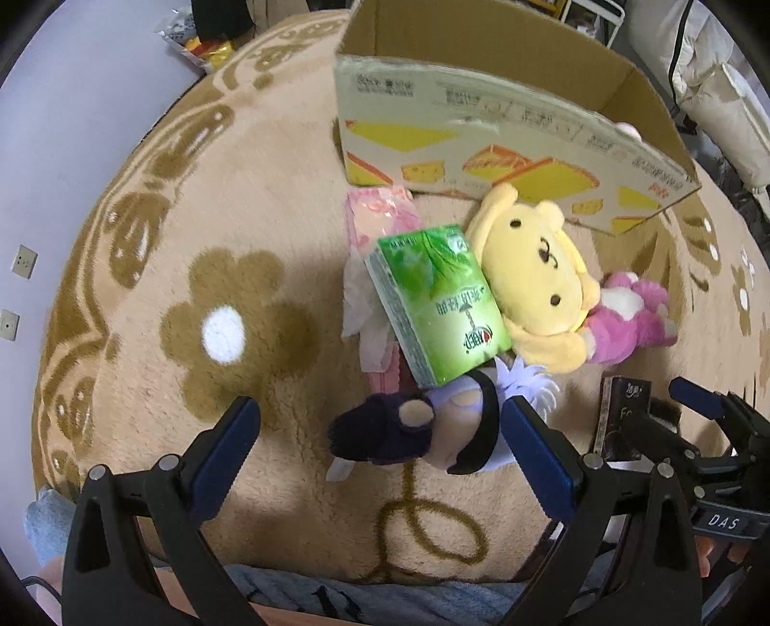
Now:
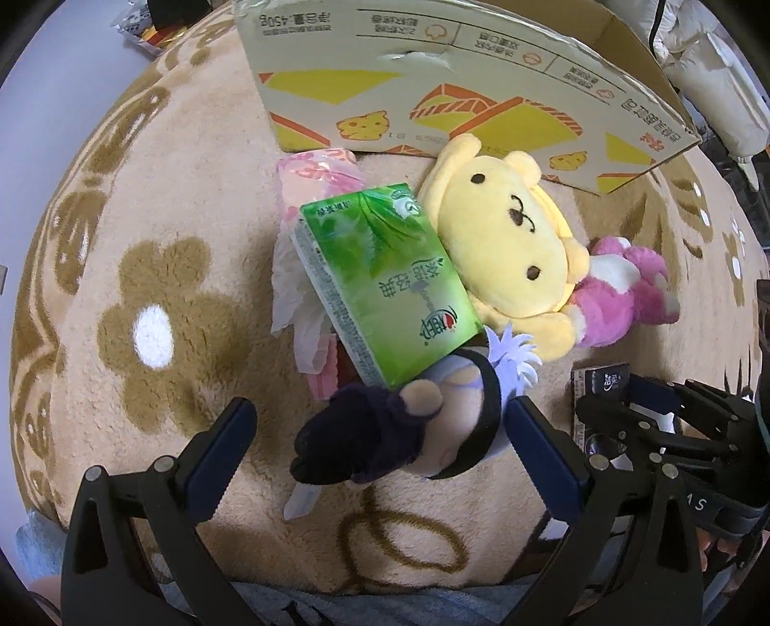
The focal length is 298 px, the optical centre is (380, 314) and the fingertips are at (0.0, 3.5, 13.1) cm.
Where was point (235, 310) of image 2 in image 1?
[308, 317]
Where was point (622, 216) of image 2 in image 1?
[633, 253]
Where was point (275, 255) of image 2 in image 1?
[346, 274]
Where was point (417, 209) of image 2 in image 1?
[466, 246]
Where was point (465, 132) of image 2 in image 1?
[505, 182]
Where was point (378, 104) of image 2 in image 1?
[438, 156]
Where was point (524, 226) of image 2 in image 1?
[549, 263]
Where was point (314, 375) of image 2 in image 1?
[378, 374]
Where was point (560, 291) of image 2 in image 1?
[576, 315]
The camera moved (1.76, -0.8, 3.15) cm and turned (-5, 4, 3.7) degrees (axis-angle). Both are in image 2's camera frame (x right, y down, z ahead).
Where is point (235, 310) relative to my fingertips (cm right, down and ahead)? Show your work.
Match in image 1: (308, 317)
Lens distortion: too large to triangulate
Depth ≈ 13.8 cm
Right of the camera ≈ -7.4 cm
Down from the camera ≈ -0.2 cm
Offset = (right, down, depth) - fingertips = (-7.4, -0.2, 13.8) - (0.0, 3.5, 13.1) = (-7.4, -3.7, 0.7) cm
Would closing now pinch that exact spot? no
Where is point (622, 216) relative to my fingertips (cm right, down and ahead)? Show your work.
Match in image 1: (633, 253)
Lens distortion: too large to triangulate
Depth ≈ 17.4 cm
Right of the camera ≈ 19.8 cm
Down from the camera ≈ -8.0 cm
Offset = (right, down, depth) - fingertips = (19.8, -8.0, 17.4) - (0.0, 3.5, 13.1) = (19.8, -11.5, 4.3) cm
Would closing now pinch that exact spot? no
